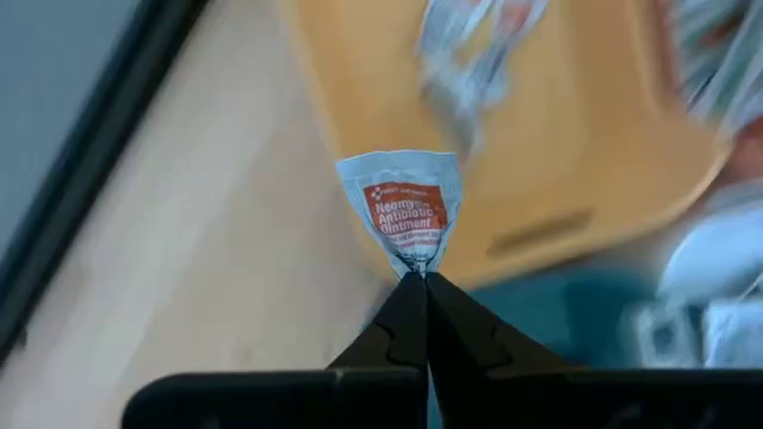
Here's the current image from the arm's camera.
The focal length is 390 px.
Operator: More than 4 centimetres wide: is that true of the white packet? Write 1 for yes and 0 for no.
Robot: 0
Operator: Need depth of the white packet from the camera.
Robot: around 10.5 centimetres
